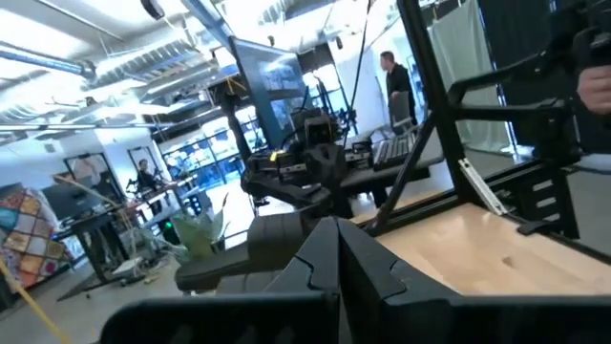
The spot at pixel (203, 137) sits 4.881m from the camera.
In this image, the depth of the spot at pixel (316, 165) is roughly 0.556m.
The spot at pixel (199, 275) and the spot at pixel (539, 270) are 0.478m apart.
